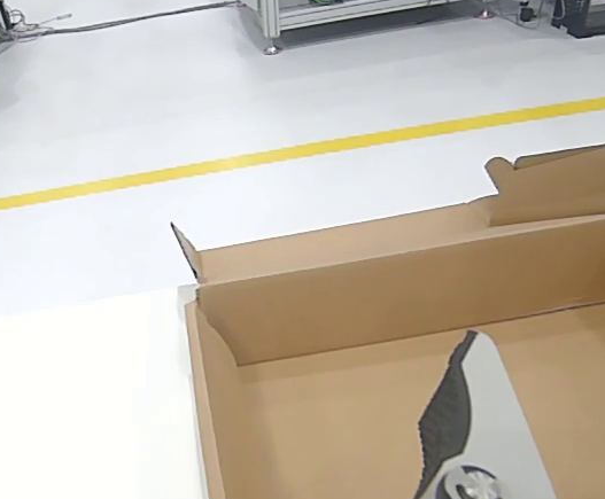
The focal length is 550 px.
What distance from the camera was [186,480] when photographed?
1.097 feet

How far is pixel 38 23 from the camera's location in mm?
3881

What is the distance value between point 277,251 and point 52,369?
289mm

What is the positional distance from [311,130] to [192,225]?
2.448ft

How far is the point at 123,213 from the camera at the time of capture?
188.5 cm

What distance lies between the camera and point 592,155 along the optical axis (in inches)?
19.00

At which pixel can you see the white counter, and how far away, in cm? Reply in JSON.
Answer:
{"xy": [71, 492], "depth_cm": 32.1}

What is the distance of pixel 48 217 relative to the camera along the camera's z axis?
188.4 centimetres

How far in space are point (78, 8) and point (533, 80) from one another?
326.0 cm

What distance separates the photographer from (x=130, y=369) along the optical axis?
15.94 inches

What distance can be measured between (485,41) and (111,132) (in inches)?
72.52

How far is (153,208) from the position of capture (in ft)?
6.28

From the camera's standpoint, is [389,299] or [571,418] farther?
[389,299]

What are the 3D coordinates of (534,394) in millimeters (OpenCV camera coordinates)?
(144, 92, 377)

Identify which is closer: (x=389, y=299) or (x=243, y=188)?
(x=389, y=299)

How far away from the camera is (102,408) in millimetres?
375

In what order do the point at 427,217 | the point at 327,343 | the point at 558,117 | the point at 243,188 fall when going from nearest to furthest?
1. the point at 327,343
2. the point at 427,217
3. the point at 243,188
4. the point at 558,117

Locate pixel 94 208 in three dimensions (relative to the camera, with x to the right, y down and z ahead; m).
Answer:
(-0.746, -0.158, 1.924)
